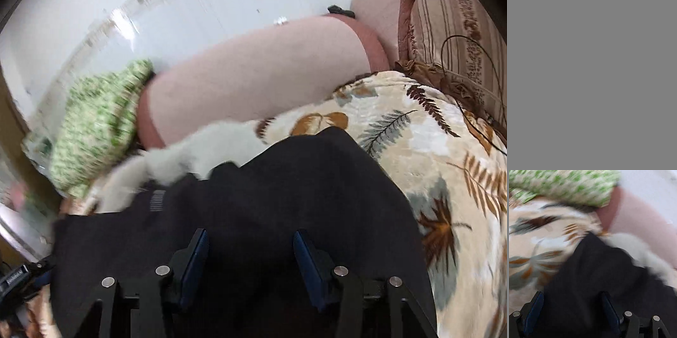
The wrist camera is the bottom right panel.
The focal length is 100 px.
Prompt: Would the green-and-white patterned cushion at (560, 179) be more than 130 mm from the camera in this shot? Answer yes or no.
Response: Yes.

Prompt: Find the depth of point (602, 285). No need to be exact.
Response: 128 mm.

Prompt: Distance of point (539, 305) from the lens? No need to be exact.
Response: 83 mm.

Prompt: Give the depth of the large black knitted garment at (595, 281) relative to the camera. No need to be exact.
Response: 127 mm.

